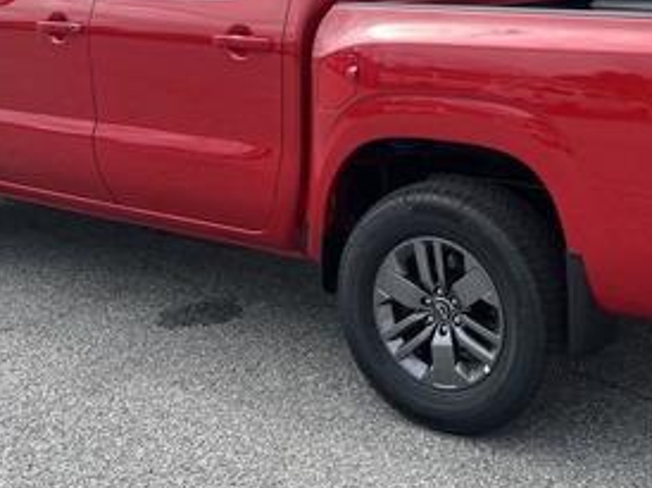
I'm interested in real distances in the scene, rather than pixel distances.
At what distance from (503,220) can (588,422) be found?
0.84m

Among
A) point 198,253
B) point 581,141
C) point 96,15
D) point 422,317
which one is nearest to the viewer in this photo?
point 581,141

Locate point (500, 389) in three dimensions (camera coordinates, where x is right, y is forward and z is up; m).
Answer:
(0.54, 3.39, -0.44)

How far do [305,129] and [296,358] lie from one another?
94 cm

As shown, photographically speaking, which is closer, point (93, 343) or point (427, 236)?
point (427, 236)

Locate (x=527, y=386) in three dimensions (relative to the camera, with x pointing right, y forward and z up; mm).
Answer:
(613, 3357, -434)

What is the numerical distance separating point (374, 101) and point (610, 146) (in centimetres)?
81

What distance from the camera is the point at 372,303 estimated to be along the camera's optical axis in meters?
3.66

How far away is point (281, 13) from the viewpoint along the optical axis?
3692 millimetres

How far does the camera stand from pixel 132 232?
581 centimetres

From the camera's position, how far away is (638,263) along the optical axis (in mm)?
3026

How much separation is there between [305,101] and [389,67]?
42cm

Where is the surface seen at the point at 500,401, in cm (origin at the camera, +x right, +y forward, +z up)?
(54, 341, -48)

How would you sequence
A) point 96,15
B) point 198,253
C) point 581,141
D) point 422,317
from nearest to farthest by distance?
1. point 581,141
2. point 422,317
3. point 96,15
4. point 198,253

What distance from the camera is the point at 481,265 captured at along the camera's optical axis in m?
3.35

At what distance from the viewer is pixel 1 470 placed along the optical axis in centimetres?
347

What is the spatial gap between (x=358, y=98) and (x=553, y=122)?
0.70 meters

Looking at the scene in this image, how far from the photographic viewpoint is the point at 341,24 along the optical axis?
3.56m

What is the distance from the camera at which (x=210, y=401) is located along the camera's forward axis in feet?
12.8

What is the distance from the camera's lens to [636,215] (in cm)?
298

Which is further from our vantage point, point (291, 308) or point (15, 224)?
point (15, 224)

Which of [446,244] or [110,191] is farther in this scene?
[110,191]

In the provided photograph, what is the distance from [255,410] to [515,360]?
949mm
